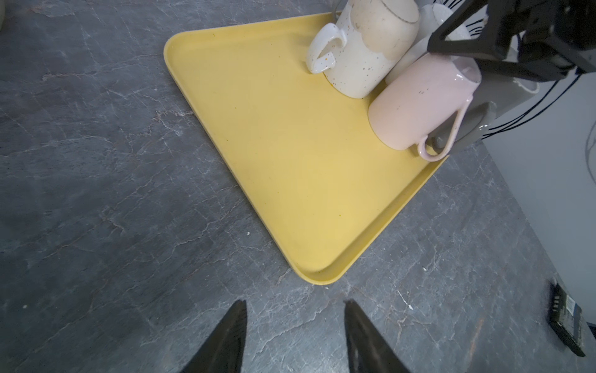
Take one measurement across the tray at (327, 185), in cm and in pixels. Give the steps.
True size ≈ 27.1 cm
Opposite edges: (224, 27), (380, 232)
Size in pixels = √((380 - 224)² + (232 - 27)²) = 258 px
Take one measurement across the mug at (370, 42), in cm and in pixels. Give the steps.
True size ≈ 8.3 cm
Opposite edges: (339, 17), (395, 63)
Size in pixels = √((395 - 339)² + (63 - 17)²) = 72 px
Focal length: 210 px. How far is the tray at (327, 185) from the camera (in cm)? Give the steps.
Depth = focal length · true size / size in pixels = 210 · 27.1 / 258 = 22.1 cm
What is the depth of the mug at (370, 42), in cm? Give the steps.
Depth = focal length · true size / size in pixels = 210 · 8.3 / 72 = 24.2 cm
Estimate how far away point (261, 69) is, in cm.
24.6
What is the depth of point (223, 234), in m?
0.178
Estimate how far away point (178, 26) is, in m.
0.225
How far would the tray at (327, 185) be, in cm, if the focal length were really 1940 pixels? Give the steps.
Depth = focal length · true size / size in pixels = 1940 · 27.1 / 258 = 203.8 cm
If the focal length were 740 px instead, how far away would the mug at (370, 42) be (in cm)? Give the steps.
Depth = focal length · true size / size in pixels = 740 · 8.3 / 72 = 85.3 cm
